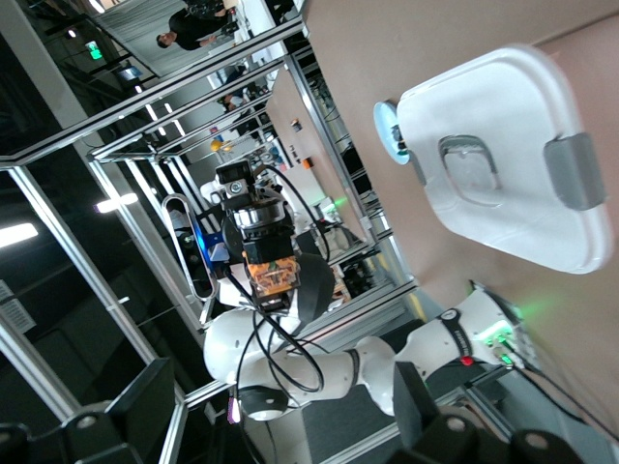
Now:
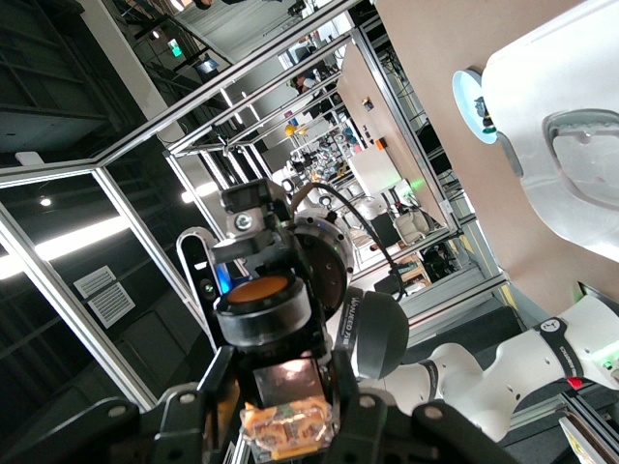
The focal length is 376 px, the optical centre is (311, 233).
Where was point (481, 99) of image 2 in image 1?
[396, 126]
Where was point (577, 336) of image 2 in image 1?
[468, 322]
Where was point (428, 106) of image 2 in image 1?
[353, 131]
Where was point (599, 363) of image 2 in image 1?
[483, 342]
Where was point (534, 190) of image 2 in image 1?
[434, 196]
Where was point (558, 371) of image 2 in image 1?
[454, 351]
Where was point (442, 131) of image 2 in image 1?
[364, 154]
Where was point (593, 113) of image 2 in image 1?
[467, 138]
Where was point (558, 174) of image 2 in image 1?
[448, 182]
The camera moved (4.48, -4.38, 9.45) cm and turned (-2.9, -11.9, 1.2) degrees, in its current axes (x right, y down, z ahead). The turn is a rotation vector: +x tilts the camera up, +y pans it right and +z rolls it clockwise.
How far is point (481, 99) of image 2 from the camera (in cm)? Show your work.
In image 1: (396, 126)
Lens distortion: small
Without the rotation = (396, 126) rotated by (2.9, 11.9, -1.2) degrees = (483, 94)
Parallax in y = 94 - 99 = -5 px, too small to triangulate
Depth by eye: about 80.9 cm
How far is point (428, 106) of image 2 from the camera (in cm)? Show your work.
In image 1: (353, 131)
Lens distortion: small
Without the rotation = (353, 131) rotated by (2.9, 11.9, -1.2) degrees = (434, 103)
Parallax in x = 434 - 428 = 6 px, too small to triangulate
Depth by eye: about 126.0 cm
